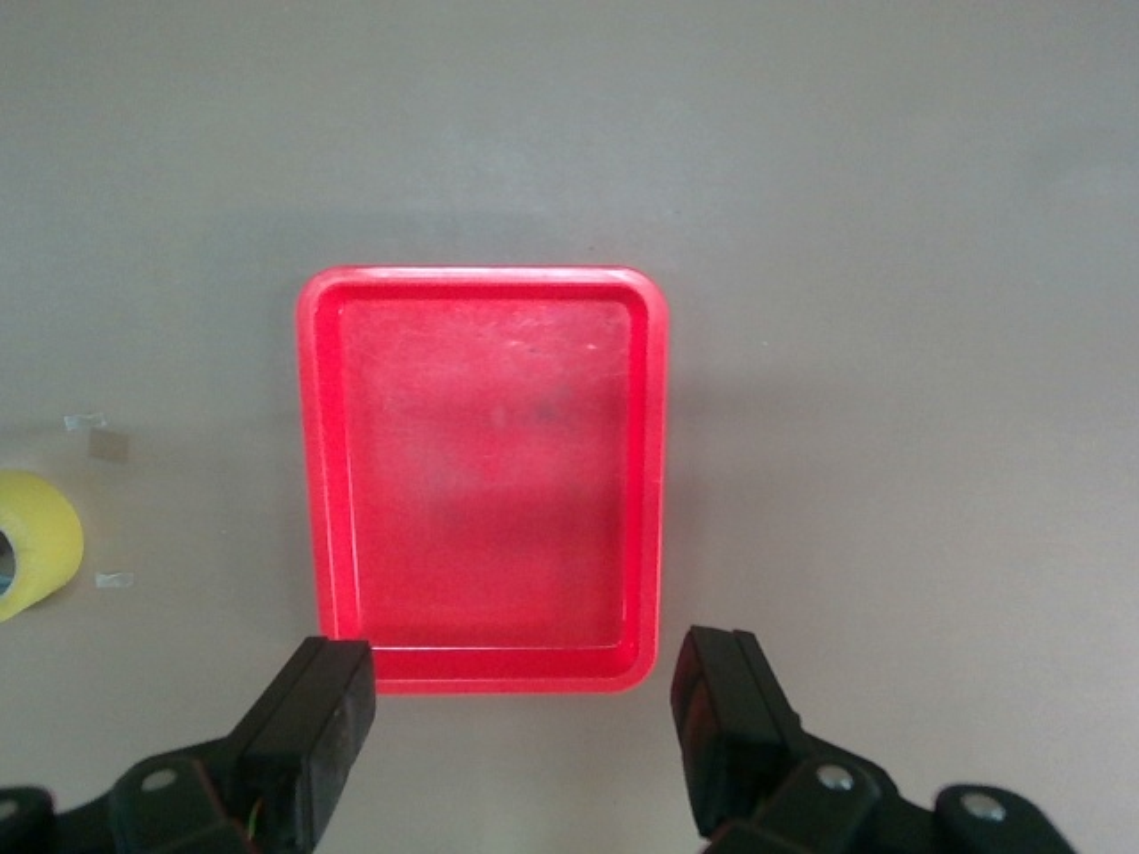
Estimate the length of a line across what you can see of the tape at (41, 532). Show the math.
Physical size ≈ 9.3 cm
Opposite edges: (41, 477), (41, 598)
Apparent size = 598 - 477 = 121 px
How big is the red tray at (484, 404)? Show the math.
Physical size ≈ 33.0 cm
Opposite edges: (482, 269), (482, 691)
Apparent size = 691 - 269 = 422 px
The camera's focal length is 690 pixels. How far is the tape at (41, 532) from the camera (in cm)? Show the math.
Depth = focal length · physical size / apparent size = 690 · 9.3 / 121 = 53.0 cm
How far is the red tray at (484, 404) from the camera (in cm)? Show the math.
Depth = focal length · physical size / apparent size = 690 · 33.0 / 422 = 54.0 cm
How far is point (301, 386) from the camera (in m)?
0.50
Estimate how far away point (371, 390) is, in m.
0.53
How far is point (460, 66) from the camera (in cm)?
48.4
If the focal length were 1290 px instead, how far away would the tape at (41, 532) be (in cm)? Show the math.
Depth = focal length · physical size / apparent size = 1290 · 9.3 / 121 = 99.1 cm
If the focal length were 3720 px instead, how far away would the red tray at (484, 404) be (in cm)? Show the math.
Depth = focal length · physical size / apparent size = 3720 · 33.0 / 422 = 290.9 cm
